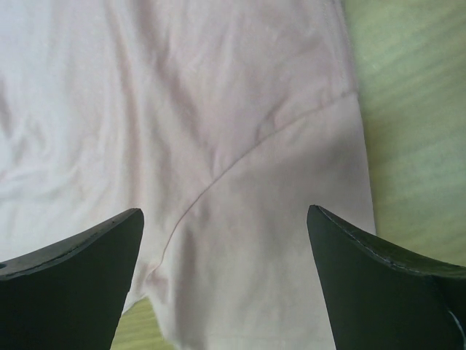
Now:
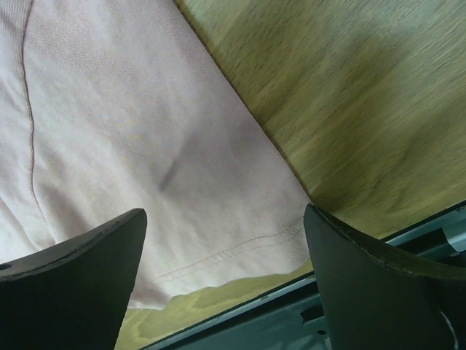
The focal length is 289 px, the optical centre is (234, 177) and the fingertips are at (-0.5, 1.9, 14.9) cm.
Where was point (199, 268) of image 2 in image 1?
[260, 344]
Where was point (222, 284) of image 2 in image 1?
out of view
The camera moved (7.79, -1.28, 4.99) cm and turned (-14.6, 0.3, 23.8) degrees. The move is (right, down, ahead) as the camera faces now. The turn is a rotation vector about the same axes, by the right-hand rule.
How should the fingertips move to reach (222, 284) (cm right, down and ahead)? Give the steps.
In image 1: out of view, so can't triangulate
Depth ≈ 20.5 cm
Right of the camera = (x − centre x) × depth / focal length = (222 − 234) × 20.5 / 289 = -0.9 cm
Down from the camera = (y − centre y) × depth / focal length = (284 − 177) × 20.5 / 289 = 7.6 cm
Offset = (right, down, depth) − fingertips = (-0.9, 7.6, 20.5) − (-0.5, 1.9, 14.9) = (-0.4, 5.7, 5.6) cm
Is that point where the fingertips would close? no
